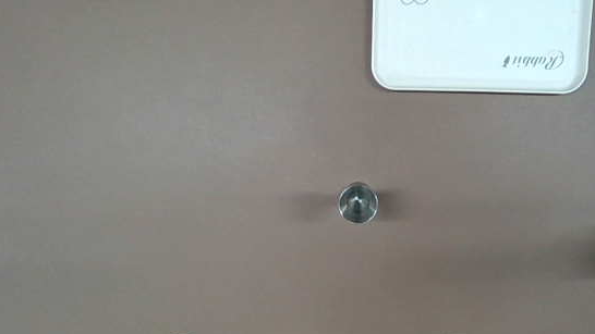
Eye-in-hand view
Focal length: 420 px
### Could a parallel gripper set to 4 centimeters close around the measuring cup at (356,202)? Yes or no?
No.

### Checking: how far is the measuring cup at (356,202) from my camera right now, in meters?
0.616

